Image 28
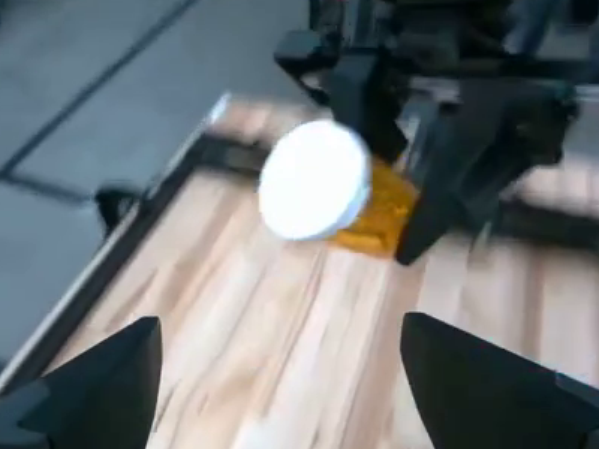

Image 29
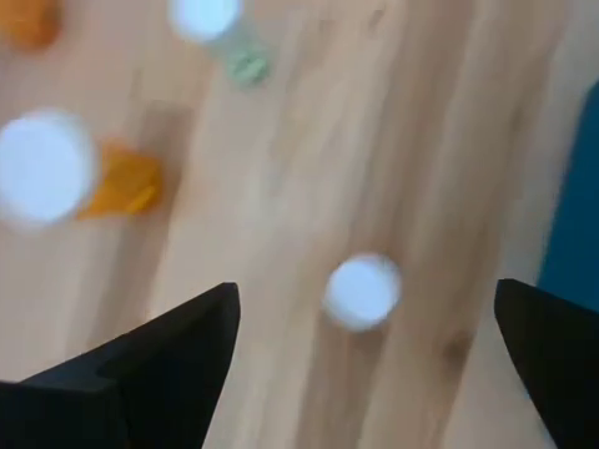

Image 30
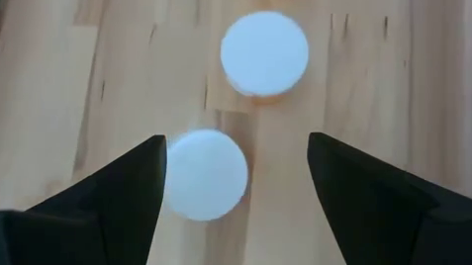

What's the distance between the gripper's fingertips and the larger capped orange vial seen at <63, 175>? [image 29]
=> 5.0 inches
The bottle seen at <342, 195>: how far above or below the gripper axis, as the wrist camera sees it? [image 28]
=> 0.6 inches up
